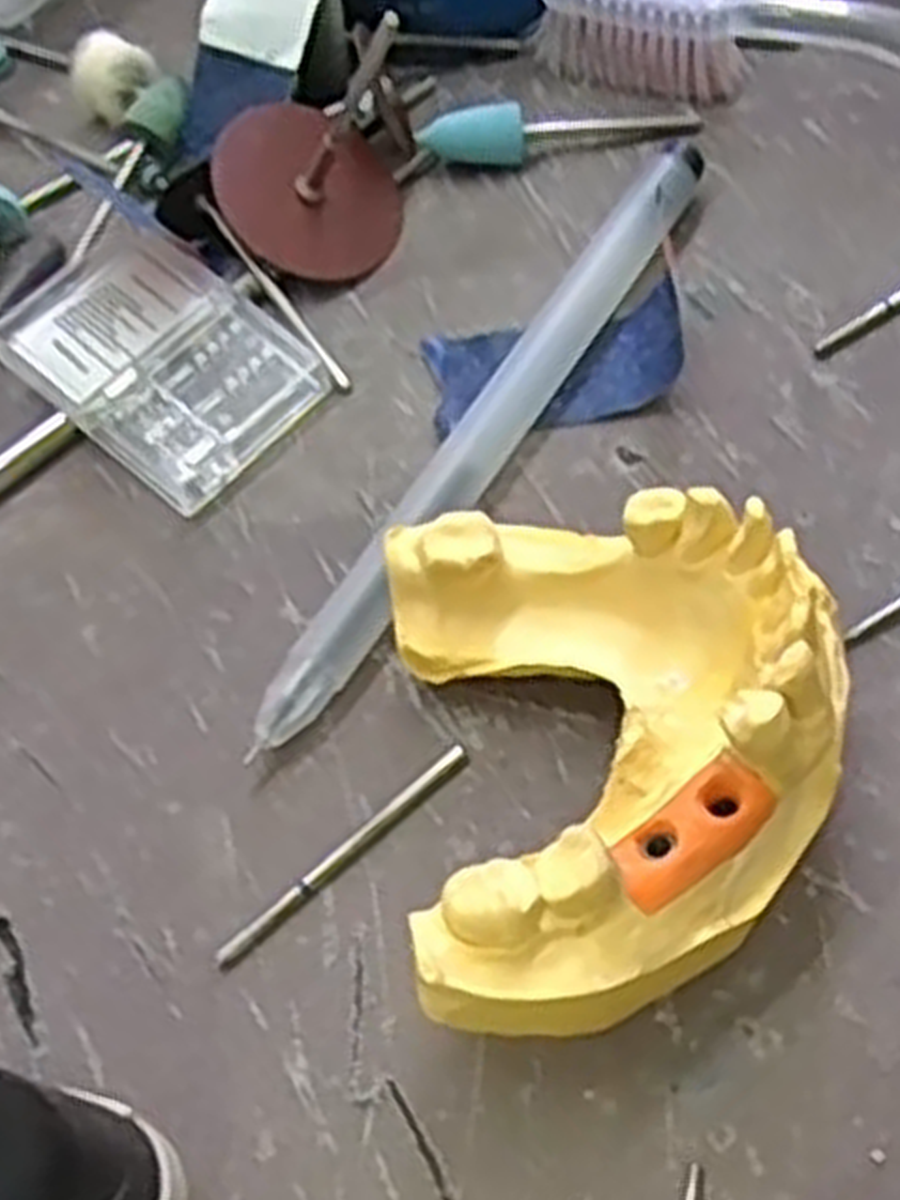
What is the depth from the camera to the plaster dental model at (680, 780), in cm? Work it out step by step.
Edges: (635, 495), (631, 1017)
Actual size across the line of sight ~ 6.7 cm
Size in pixels = sqrt((635 - 631)**2 + (1017 - 495)**2) = 522 px
Focal length ~ 1410 px
Distance = focal length * actual size / size in pixels = 1410 * 6.7 / 522 = 18.1 cm
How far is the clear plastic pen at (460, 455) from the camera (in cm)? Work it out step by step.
Edges: (698, 151), (250, 758)
Actual size across the line of sight ~ 12.0 cm
Size in pixels = sqrt((698 - 250)**2 + (758 - 151)**2) = 754 px
Distance = focal length * actual size / size in pixels = 1410 * 12.0 / 754 = 22.4 cm
